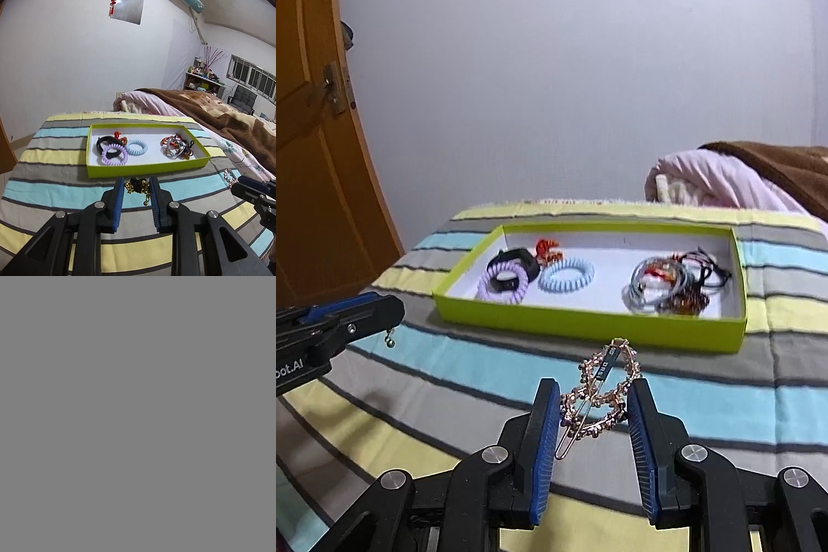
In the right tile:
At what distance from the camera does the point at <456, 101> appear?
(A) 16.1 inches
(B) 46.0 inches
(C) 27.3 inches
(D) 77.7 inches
(B)
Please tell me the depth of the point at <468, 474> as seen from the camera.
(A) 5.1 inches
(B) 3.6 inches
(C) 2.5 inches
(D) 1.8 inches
(C)
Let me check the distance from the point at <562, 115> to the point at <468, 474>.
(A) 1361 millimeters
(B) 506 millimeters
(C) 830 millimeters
(A)
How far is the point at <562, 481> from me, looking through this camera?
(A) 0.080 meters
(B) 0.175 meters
(B)
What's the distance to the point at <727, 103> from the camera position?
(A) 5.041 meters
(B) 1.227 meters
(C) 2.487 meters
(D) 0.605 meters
(B)
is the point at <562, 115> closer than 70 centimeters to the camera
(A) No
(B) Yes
(A)
